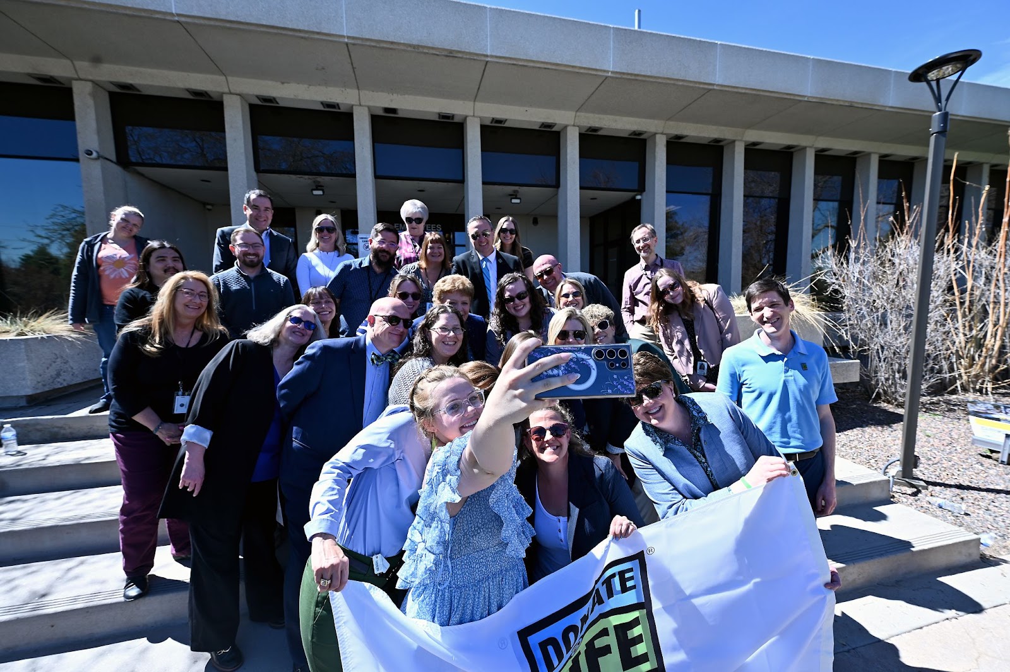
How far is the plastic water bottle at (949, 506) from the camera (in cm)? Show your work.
Edges: (927, 497), (967, 513)
Real size ~ 42.0 cm
Size in pixels = sqrt((967 - 927)**2 + (513 - 497)**2) = 43 px
Focal length ~ 430 px
Depth = focal length * real size / size in pixels = 430 * 42.0 / 43 = 420.0 cm
